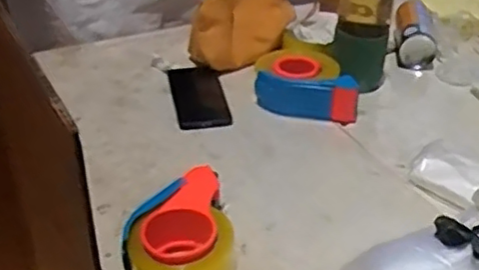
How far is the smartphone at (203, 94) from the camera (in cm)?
101.0
